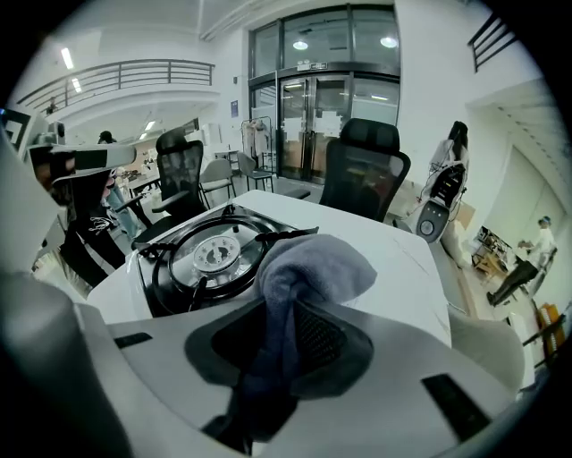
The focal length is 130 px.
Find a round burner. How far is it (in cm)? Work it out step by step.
Location: (214, 254)
Edge pixels: (194, 265), (239, 242)
Size in pixels = √((239 - 194)² + (265 - 242)²) = 51 px
Actual size ≈ 6.7 cm
Depth = focal length · actual size / size in pixels = 130 · 6.7 / 51 = 17.1 cm
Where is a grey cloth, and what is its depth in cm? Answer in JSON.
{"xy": [308, 269], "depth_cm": 10.0}
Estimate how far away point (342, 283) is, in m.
0.108
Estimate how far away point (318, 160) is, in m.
2.804
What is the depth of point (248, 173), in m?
2.004
